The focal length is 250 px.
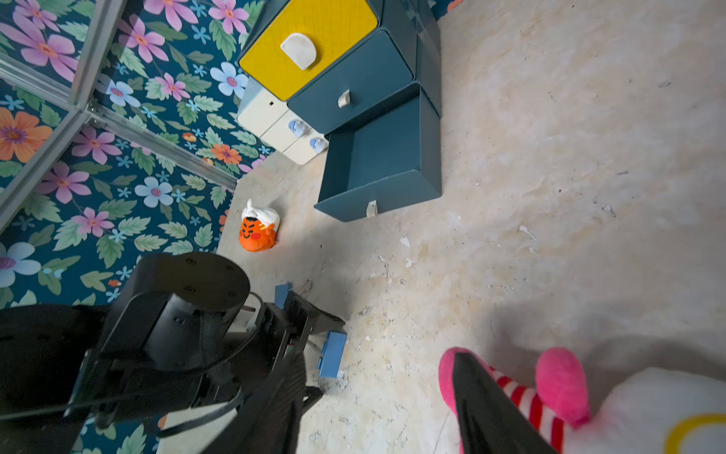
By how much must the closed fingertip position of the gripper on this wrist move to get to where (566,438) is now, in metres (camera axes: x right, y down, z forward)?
(0.106, 0.062, 0.045)

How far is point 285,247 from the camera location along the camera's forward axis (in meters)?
0.513

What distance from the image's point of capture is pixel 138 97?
664 mm

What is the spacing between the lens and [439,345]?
261 millimetres

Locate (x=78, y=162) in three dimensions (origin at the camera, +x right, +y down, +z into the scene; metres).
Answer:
(-0.757, -0.139, 0.644)

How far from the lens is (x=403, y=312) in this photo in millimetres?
300

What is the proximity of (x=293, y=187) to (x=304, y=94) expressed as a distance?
262mm

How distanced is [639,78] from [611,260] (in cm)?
16.9

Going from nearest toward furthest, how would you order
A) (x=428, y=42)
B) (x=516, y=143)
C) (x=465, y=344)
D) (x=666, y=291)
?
(x=666, y=291) < (x=465, y=344) < (x=516, y=143) < (x=428, y=42)

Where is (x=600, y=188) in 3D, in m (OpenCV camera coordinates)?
(0.201, -0.027, 0.226)

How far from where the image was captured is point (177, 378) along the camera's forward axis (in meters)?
0.177

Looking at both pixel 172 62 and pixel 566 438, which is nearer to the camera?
pixel 566 438

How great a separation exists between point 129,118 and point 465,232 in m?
0.953

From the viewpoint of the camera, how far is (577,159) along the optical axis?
24.6cm

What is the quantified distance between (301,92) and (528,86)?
29.6 cm

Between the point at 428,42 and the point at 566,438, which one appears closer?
the point at 566,438

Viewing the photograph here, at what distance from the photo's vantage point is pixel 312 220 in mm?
488

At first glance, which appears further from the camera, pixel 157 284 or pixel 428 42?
pixel 428 42

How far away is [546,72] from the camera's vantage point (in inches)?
11.75

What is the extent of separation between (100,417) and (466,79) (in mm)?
485

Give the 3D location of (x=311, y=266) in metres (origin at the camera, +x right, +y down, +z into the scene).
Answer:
(-0.108, 0.073, 0.438)

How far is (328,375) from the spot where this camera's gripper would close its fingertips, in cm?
27.0

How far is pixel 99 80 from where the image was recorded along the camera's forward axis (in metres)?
0.624

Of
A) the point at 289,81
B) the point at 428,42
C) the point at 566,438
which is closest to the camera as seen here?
the point at 566,438

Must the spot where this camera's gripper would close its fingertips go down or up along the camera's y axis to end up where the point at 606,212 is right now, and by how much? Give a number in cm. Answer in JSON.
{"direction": "up", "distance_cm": 5.8}

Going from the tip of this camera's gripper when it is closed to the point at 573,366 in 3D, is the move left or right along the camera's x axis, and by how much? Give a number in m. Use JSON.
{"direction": "right", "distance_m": 0.119}

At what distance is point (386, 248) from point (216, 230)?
0.773 meters
